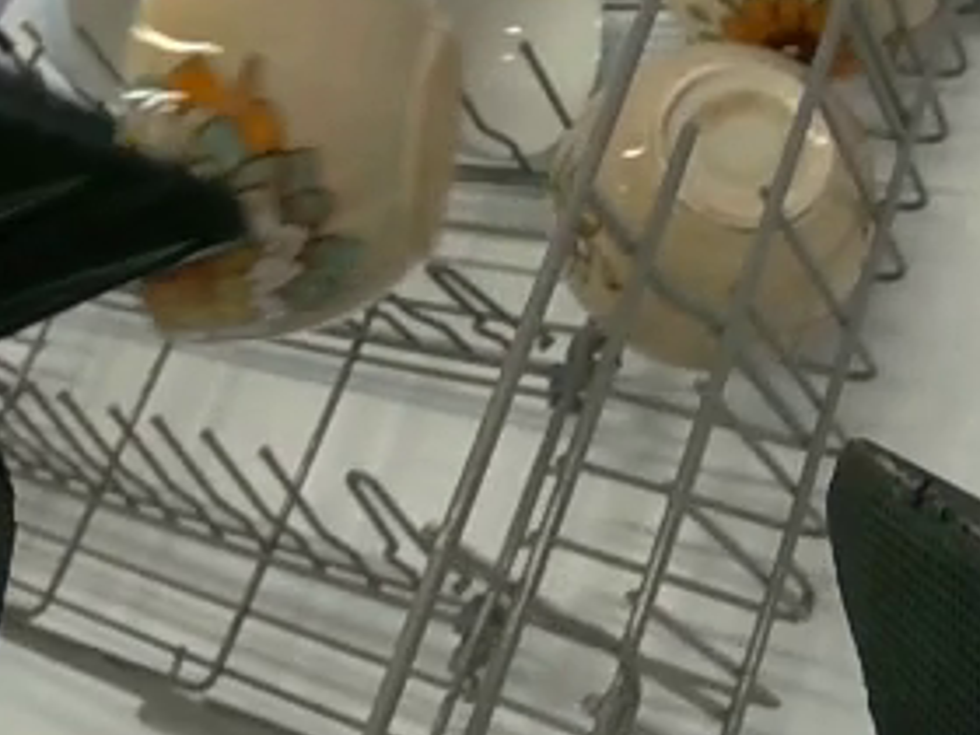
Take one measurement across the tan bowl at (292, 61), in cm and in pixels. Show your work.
Physical size: about 7.9 cm
Opposite edges: (124, 113), (456, 113)
Apparent size = 456 - 124 = 332 px
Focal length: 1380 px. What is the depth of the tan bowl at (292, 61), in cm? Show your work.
Distance from the camera = focal length * physical size / apparent size = 1380 * 7.9 / 332 = 32.8 cm
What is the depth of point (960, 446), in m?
0.480
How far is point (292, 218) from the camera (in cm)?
30.6
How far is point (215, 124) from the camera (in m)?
0.294
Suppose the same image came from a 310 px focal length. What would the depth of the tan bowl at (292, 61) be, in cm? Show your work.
Distance from the camera = focal length * physical size / apparent size = 310 * 7.9 / 332 = 7.4 cm
